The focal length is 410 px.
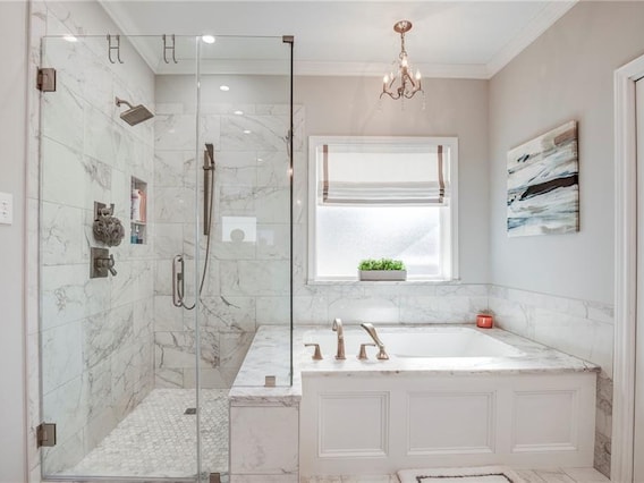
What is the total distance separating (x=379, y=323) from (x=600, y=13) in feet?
7.69

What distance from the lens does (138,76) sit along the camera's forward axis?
88.5 inches

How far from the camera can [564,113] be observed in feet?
7.55

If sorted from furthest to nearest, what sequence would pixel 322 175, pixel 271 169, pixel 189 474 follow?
pixel 322 175
pixel 271 169
pixel 189 474

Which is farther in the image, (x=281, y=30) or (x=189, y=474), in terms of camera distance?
(x=281, y=30)

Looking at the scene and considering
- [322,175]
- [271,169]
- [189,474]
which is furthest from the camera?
[322,175]

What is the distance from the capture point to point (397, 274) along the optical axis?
3.11 metres

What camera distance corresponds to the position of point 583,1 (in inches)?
84.3

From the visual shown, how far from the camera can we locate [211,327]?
224 cm

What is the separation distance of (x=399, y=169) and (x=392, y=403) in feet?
6.04

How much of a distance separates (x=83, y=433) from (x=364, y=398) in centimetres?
141

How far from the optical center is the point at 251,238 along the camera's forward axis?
7.43 ft

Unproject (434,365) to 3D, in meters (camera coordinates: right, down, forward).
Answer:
(0.59, 0.65, 2.10)

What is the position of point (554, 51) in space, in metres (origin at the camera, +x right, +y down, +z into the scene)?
(1.40, -1.14, 2.39)

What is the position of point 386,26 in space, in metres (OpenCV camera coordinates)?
(0.41, -1.38, 2.60)

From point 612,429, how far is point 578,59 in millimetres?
1927

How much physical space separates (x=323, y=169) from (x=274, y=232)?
112cm

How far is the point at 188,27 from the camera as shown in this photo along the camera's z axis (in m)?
2.71

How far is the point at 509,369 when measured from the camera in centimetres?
204

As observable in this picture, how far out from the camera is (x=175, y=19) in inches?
102

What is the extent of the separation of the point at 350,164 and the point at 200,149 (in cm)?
131

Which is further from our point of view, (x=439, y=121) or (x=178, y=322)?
(x=439, y=121)

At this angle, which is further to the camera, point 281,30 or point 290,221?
point 281,30
